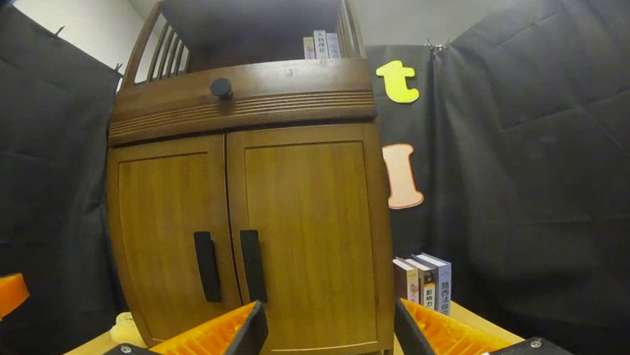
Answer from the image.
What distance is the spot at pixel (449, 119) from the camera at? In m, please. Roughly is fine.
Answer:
1.04 m
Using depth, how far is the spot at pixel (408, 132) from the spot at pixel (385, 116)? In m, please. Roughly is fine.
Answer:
0.14 m
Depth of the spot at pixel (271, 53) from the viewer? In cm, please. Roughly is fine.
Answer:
82 cm
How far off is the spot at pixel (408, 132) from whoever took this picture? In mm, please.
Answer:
1172 mm
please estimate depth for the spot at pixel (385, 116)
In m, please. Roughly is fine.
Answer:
1.20 m
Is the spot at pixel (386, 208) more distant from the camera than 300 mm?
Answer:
yes
